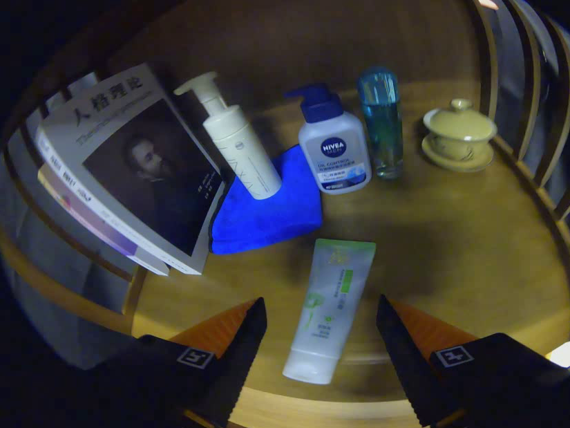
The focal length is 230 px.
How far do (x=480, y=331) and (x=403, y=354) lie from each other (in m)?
0.10

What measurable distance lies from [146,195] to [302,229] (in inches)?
6.64

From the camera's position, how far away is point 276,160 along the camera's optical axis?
318 mm

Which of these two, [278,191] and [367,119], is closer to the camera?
[367,119]

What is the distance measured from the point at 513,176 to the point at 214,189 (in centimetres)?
38.4

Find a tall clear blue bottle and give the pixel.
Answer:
(381, 125)

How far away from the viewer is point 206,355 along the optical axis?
7.2 cm

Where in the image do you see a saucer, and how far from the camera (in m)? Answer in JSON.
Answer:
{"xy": [465, 164], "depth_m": 0.177}

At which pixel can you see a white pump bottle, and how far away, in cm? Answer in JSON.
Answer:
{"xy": [238, 140], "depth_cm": 21.8}

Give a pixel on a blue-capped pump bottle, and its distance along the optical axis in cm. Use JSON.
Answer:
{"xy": [333, 145], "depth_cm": 19.0}

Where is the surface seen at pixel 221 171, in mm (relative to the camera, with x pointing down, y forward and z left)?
(-73, 330, 98)

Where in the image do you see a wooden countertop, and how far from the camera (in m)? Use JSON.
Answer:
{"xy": [465, 246], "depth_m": 0.148}

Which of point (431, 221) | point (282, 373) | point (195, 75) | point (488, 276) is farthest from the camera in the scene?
point (195, 75)

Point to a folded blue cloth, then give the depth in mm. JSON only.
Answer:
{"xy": [269, 208], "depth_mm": 255}

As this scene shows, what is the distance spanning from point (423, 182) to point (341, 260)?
134 millimetres

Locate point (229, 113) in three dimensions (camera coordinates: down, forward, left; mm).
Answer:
(-113, 200, 59)

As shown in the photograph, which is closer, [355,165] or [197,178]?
[355,165]

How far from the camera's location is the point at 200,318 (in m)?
0.22

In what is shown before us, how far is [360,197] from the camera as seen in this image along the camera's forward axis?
23.2 centimetres

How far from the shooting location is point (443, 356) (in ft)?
0.17

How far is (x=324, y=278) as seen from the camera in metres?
0.19

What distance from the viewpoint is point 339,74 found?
0.711ft

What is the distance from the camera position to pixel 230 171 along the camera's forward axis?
35.1 centimetres
